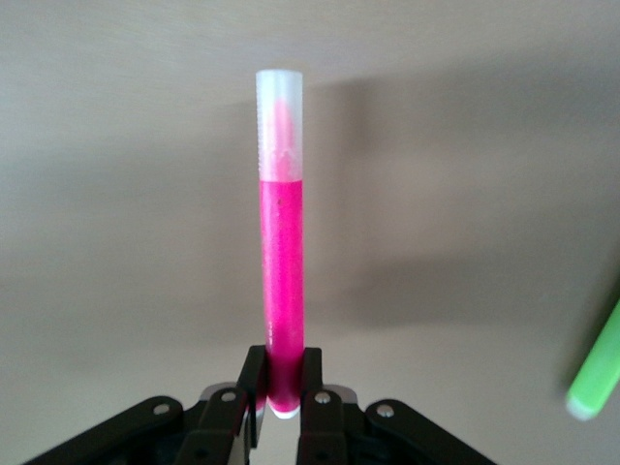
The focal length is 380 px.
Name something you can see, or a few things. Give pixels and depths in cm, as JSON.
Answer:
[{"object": "light green pen", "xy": [596, 373], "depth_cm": 19.3}]

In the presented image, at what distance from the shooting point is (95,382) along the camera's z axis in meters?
0.262

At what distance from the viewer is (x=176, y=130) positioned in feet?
0.591

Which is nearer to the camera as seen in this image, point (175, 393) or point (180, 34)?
point (180, 34)

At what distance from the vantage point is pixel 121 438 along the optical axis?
0.322 feet

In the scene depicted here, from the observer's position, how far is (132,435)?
0.099 meters

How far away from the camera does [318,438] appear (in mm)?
93

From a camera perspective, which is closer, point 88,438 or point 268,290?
point 88,438

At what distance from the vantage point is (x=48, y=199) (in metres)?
0.206

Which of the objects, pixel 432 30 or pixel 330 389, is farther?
pixel 432 30

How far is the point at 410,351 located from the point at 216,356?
11.9 cm

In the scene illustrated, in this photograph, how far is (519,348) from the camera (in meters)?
0.202

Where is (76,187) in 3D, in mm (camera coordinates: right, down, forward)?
(-128, -25, 201)

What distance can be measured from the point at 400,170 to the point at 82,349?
236 mm

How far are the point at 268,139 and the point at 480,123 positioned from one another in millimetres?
94

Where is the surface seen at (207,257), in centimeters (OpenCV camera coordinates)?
(-5.8, 1.3, 20.6)

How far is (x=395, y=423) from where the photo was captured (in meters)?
0.104

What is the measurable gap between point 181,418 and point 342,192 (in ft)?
0.378
